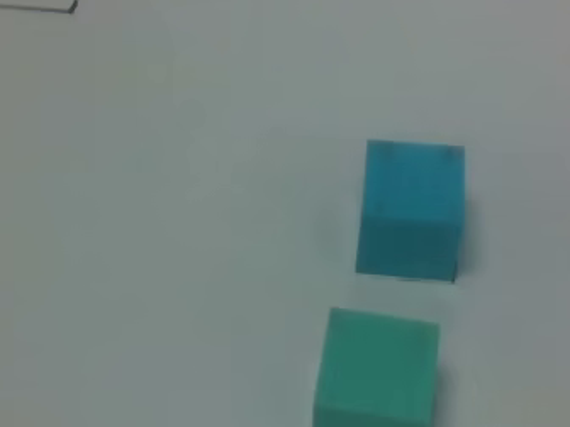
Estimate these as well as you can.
Operator: Verify: width of the blue block at (x=413, y=194) > 9 cm? Return JSON.
Robot: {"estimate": false}
Operator: Depth estimate for the blue block at (x=413, y=194), please. In centimeters, please. Return JSON.
Robot: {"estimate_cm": 40.8}
Operator: wondering how long the blue block at (x=413, y=194) is
In centimeters, please. Return JSON.
Robot: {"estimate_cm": 5.4}
Operator: What distance separates the teal-green cube at (x=379, y=363) from the camera (centimeters)? Return JSON.
Robot: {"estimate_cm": 36.4}
